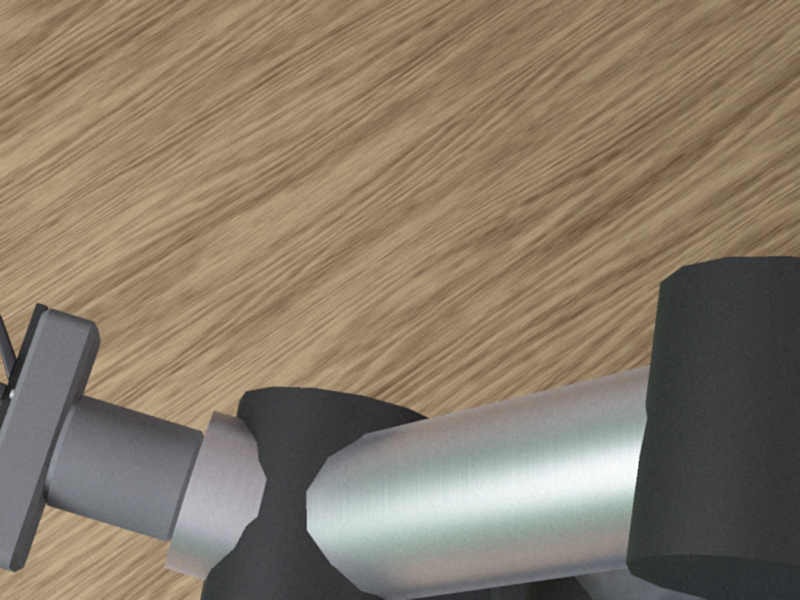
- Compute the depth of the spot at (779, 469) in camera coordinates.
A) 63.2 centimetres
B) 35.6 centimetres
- A) 63.2 centimetres
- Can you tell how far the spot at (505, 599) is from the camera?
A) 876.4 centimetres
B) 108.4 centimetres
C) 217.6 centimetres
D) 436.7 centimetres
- B) 108.4 centimetres
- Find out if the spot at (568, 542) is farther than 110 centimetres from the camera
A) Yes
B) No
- B) No
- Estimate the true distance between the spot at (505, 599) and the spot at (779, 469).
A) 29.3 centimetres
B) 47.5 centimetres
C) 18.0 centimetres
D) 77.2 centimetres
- B) 47.5 centimetres
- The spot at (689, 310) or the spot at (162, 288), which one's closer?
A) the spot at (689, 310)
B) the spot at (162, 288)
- A) the spot at (689, 310)
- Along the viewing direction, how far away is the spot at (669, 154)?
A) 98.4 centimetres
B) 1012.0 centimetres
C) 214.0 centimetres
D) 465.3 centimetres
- C) 214.0 centimetres
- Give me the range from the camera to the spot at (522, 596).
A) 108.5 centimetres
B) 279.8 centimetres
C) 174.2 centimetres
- A) 108.5 centimetres
